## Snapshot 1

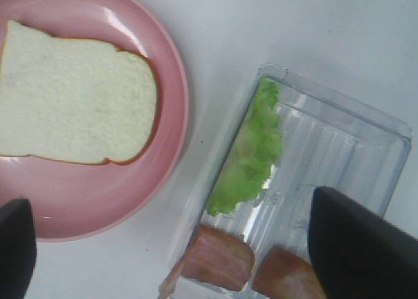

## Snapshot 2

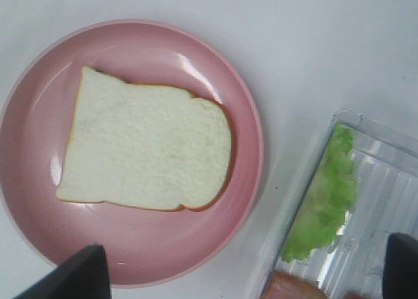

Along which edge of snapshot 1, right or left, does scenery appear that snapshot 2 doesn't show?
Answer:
Right.
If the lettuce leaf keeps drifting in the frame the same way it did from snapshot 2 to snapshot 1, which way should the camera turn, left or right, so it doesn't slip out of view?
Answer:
Left.
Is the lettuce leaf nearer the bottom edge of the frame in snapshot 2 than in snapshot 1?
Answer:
Yes.
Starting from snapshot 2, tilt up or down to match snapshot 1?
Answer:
Down.
